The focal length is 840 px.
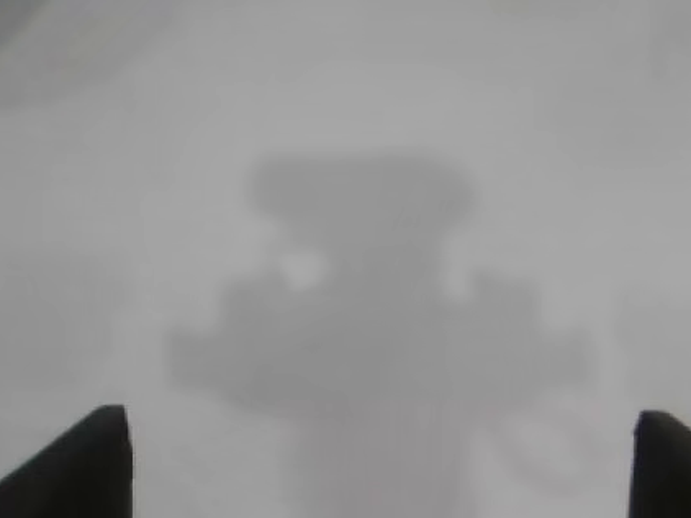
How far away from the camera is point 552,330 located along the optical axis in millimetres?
264

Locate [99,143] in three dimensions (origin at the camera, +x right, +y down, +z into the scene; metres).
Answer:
(-0.079, -0.037, 0.274)

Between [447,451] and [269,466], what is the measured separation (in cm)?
5.7

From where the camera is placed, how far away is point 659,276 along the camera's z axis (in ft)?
0.86

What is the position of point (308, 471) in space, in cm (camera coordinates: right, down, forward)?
(-1.2, 6.7, 26.8)

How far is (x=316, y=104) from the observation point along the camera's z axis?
26.9cm

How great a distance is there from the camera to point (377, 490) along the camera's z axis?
0.27 metres

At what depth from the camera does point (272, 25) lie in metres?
0.27

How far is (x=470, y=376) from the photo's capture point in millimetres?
265

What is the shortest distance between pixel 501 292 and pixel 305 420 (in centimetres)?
7.5

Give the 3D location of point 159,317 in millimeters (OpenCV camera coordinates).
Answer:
(-59, 19, 273)

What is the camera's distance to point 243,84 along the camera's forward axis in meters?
0.27

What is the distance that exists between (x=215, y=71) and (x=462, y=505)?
6.24 inches

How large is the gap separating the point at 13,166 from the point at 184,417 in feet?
0.32

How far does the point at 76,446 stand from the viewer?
10.6 cm

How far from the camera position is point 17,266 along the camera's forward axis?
0.28 m

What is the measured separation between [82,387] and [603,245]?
0.17m

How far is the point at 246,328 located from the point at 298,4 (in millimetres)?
105
